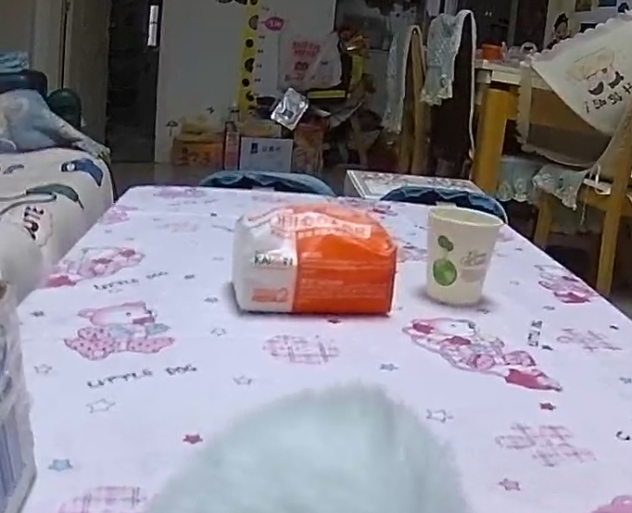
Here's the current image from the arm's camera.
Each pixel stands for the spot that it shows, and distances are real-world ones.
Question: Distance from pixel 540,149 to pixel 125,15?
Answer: About 3.501 m.

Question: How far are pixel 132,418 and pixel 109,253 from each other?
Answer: I'd say 0.349 m.

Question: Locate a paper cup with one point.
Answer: 461,265

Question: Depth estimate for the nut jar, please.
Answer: I don't see a nut jar.

